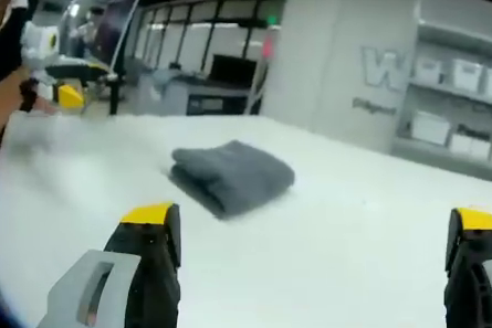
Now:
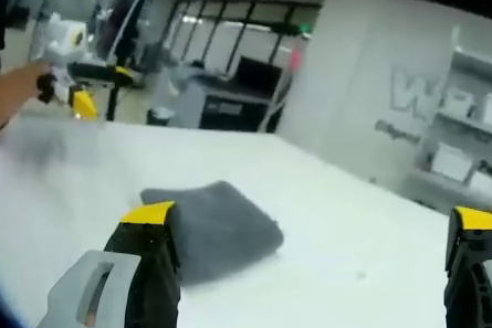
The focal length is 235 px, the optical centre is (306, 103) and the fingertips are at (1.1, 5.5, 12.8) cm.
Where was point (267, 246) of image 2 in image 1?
[281, 185]
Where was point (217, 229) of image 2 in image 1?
[237, 174]
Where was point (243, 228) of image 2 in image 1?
[259, 172]
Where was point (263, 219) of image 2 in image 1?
[276, 163]
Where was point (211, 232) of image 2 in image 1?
[232, 177]
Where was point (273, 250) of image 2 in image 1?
[287, 188]
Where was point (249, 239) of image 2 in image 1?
[265, 180]
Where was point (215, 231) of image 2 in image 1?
[235, 176]
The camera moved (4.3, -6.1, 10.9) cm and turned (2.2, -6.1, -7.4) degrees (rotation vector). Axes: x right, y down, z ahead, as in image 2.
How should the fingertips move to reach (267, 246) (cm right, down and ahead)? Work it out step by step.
Same point in image 1: (281, 185)
Lens distortion: too large to triangulate
Depth ≈ 30.4 cm
Right of the camera ≈ -6.0 cm
Down from the camera ≈ 21.8 cm
From the fingertips = (right, down, depth) − fingertips = (-6.0, 21.8, 30.4) − (1.1, 5.5, 12.8) = (-7.1, 16.3, 17.6) cm
Between the fingers? no
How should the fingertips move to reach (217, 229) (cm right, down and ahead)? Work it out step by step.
Same point in image 1: (237, 174)
Lens distortion: too large to triangulate
Depth ≈ 28.6 cm
Right of the camera ≈ -12.9 cm
Down from the camera ≈ 18.2 cm
From the fingertips = (right, down, depth) − fingertips = (-12.9, 18.2, 28.6) − (1.1, 5.5, 12.8) = (-14.0, 12.7, 15.8) cm
Between the fingers? no
